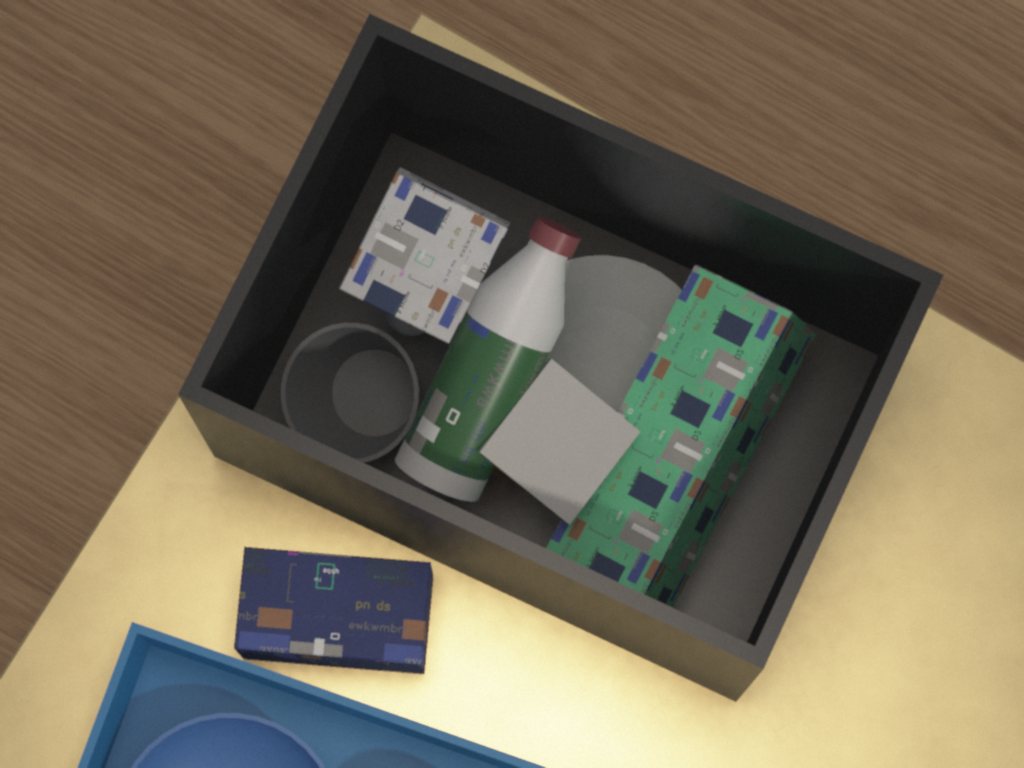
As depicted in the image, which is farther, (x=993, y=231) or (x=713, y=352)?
(x=993, y=231)

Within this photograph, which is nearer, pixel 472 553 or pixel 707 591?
pixel 472 553

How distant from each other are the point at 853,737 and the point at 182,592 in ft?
1.473

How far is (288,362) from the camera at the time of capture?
192.3 cm

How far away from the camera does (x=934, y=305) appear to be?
108.36 inches

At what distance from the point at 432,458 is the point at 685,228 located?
0.747ft

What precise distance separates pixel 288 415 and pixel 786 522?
33.7cm

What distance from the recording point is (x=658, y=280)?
1985mm

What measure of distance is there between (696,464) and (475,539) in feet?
0.534

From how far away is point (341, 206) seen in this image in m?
1.975

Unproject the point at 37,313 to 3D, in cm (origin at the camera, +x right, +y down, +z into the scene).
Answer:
(-43.4, -6.4, 275.1)

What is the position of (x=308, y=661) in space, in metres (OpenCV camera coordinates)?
(-0.131, 0.179, 1.945)

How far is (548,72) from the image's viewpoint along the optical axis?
2.795m

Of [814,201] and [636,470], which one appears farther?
[814,201]

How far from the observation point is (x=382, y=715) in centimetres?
188.8

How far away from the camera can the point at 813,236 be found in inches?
71.06

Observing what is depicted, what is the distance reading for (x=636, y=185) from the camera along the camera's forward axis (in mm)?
1878

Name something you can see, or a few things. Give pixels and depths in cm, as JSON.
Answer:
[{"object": "bottle", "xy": [490, 364], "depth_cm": 183.5}]
